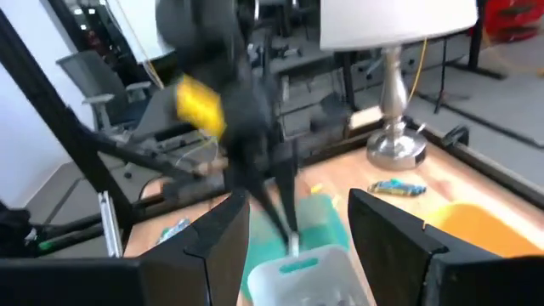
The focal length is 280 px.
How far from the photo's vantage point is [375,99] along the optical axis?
2860 mm

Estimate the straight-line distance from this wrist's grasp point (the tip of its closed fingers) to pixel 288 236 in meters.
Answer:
0.145

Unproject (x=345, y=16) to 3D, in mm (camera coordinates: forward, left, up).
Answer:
(436, -108, 217)

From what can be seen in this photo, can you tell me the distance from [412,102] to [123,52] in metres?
3.147

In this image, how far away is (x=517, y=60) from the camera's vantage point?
2817mm

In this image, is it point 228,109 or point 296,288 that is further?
point 296,288

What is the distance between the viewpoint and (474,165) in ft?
1.746

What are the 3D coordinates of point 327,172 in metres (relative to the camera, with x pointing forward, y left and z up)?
(0.642, -0.117, -0.045)

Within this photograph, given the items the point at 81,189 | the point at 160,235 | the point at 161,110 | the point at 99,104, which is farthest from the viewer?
the point at 81,189

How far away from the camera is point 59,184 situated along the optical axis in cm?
293.1

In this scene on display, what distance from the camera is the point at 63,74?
2.737m

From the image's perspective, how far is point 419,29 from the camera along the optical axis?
38.9 centimetres

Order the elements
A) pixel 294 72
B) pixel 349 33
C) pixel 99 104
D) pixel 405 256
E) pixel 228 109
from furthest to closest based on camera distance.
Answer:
1. pixel 99 104
2. pixel 294 72
3. pixel 349 33
4. pixel 228 109
5. pixel 405 256

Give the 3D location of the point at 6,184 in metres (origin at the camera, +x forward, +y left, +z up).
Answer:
(2.393, 2.379, -0.282)

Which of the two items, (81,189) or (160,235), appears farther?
(81,189)

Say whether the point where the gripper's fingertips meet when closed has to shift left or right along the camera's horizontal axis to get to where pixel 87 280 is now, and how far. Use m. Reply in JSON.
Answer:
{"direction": "left", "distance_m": 0.035}

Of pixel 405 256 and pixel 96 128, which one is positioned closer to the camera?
pixel 405 256

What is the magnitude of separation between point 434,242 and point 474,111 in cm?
271.9

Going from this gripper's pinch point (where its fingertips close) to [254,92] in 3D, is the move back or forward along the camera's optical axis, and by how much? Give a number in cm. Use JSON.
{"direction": "forward", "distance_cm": 12.1}

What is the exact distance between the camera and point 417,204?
49.6 centimetres

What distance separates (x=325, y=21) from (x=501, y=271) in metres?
0.507

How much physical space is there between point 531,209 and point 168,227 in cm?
67.2

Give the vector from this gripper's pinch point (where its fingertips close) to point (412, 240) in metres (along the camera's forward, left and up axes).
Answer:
(-0.044, -0.022, -0.002)

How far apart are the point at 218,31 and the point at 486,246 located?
0.431 m

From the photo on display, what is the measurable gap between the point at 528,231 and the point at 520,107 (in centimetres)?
236.0

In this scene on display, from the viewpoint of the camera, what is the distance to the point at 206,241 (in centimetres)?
6.3

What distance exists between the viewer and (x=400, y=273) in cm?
6.9
